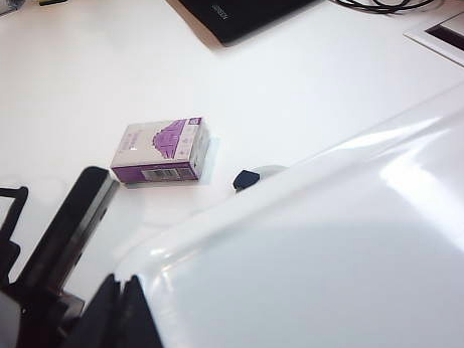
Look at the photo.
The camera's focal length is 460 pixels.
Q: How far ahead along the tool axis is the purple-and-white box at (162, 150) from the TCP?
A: ~251 millimeters
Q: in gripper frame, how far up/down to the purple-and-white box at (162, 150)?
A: 144 millimeters down
